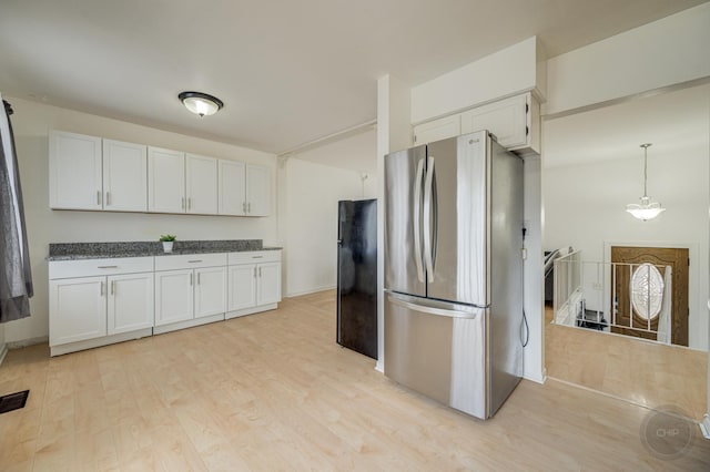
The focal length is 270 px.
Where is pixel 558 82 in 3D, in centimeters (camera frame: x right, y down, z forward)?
(161, -122, 217)

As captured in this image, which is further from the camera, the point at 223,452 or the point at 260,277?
the point at 260,277

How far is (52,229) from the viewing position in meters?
3.14

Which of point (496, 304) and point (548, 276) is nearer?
point (496, 304)

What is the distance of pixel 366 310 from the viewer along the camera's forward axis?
111 inches

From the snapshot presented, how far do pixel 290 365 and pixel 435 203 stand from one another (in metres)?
1.99

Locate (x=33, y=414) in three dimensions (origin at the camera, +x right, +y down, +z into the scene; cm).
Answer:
(-218, 122, 186)

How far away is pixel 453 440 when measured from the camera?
1659 millimetres

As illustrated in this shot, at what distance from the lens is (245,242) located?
4.71 m

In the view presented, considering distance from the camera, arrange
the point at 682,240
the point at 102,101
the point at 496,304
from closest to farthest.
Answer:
the point at 496,304 → the point at 102,101 → the point at 682,240

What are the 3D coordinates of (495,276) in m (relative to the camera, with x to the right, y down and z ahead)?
(0.94, 0.27, 1.84)

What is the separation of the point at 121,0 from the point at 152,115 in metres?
2.00

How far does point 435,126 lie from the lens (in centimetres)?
251

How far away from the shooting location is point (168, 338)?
324 cm

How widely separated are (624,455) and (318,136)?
14.1 ft

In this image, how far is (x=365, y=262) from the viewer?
283cm

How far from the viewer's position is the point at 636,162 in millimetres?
5047

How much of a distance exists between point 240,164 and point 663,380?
532cm

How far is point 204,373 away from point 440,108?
3180 mm

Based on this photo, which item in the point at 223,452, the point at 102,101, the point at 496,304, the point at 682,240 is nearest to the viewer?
the point at 223,452

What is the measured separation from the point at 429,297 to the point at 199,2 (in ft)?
7.95

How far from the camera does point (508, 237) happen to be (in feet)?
6.76
